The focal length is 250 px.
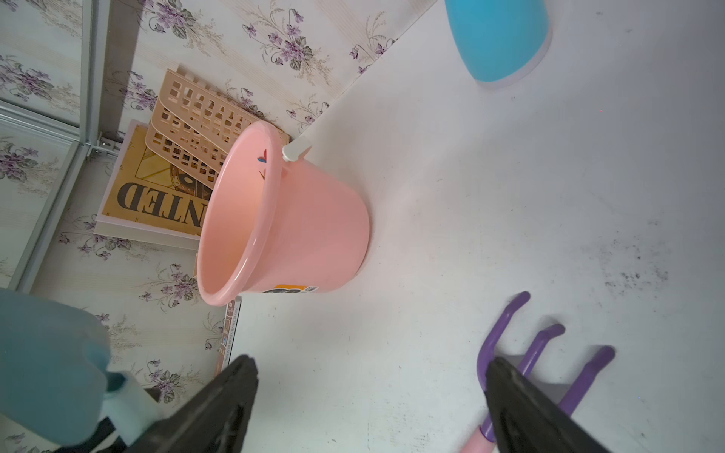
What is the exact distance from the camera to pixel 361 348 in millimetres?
354

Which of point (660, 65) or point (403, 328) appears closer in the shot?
point (660, 65)

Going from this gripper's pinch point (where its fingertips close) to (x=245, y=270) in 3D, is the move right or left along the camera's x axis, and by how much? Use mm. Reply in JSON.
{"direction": "left", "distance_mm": 116}

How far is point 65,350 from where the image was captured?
12.1 cm

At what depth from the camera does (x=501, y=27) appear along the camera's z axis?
0.239m

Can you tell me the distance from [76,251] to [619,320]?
965 mm

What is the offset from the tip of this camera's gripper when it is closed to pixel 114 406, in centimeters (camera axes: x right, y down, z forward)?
(-15.2, 5.1, 5.8)

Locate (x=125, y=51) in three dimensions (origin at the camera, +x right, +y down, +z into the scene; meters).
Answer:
(-0.480, -0.323, 0.507)

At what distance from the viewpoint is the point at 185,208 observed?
631 millimetres

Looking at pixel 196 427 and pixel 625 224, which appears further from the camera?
pixel 625 224

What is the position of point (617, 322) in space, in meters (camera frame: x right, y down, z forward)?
(0.190, 0.069, 0.191)

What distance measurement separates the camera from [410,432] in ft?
0.919

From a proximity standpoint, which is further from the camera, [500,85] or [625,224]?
[500,85]

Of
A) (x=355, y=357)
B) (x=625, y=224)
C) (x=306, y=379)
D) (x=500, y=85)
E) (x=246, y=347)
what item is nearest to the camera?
(x=625, y=224)

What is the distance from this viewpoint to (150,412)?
0.172 m

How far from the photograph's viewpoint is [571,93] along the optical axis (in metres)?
0.246

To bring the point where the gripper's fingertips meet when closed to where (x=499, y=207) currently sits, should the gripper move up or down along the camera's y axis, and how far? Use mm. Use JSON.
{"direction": "up", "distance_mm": 68}

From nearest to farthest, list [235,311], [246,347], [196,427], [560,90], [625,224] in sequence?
[196,427] → [625,224] → [560,90] → [246,347] → [235,311]

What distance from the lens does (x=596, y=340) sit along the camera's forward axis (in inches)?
7.74

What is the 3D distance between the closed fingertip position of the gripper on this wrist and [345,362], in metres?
0.309

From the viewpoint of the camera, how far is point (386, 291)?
0.348m

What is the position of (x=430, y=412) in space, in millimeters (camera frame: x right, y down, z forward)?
(70, 186, 270)

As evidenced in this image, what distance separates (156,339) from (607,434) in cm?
86.5

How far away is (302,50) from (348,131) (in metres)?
0.184

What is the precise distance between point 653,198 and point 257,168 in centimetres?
44.0

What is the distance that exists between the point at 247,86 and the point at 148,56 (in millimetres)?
184

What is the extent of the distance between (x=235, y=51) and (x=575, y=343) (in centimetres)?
67.7
